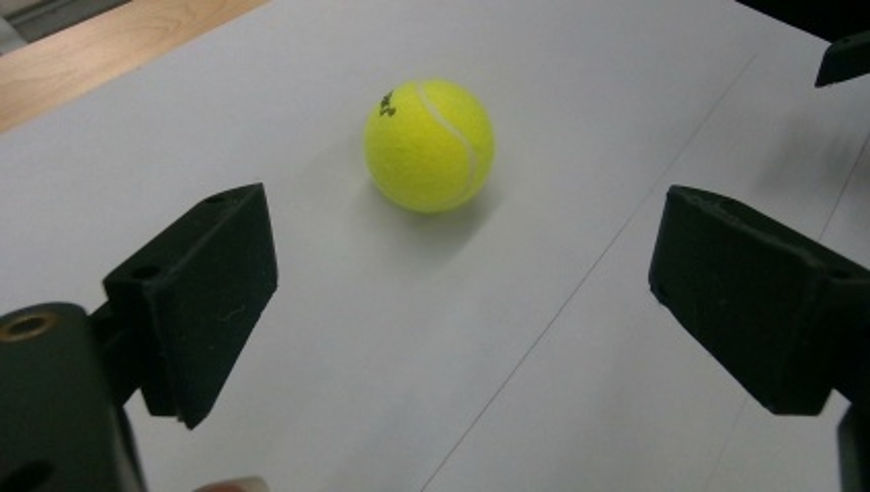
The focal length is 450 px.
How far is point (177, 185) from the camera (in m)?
0.242
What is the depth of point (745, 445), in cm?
20.0
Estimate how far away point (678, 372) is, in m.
0.215
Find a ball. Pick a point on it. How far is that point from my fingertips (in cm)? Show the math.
Where the fingertips would meet: pixel (454, 227), depth ≈ 10.8 cm
Ball: pixel (429, 144), depth ≈ 19.8 cm
Ahead = object depth - fingertip depth = 19.8 - 10.8 = 9.0 cm
Right of the fingertips ≈ -0.7 cm
Down from the fingertips ≈ -4.1 cm
Total distance = √(ahead² + right² + down²) = √(9.0² + (-0.7)² + (-4.1)²) = 9.9 cm
